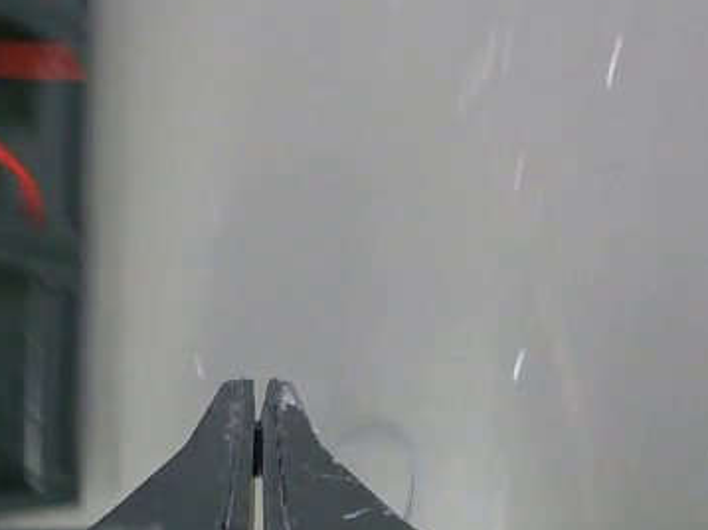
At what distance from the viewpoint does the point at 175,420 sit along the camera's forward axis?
1.286ft

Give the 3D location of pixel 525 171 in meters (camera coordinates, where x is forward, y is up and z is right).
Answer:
(0.452, 0.052, 0.095)

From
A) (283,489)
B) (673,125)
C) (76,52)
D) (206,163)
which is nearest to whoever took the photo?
(283,489)

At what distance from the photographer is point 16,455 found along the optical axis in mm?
374

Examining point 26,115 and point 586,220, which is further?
point 586,220

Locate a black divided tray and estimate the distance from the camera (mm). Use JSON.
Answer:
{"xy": [64, 222], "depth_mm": 366}

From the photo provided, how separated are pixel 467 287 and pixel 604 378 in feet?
0.286

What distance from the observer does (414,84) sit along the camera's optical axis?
0.455 meters

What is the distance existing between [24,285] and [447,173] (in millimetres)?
240

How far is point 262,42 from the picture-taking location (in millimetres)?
448

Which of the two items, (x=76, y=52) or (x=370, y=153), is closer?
(x=76, y=52)

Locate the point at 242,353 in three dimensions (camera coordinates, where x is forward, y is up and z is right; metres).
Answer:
(0.405, -0.047, -0.060)

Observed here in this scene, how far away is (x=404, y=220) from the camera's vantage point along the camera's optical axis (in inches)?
17.14

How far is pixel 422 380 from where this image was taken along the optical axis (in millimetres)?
417

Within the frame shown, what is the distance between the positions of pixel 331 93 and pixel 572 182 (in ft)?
0.475

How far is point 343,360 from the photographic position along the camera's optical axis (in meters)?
0.412

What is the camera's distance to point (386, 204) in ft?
1.430

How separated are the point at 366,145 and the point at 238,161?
7.3 cm
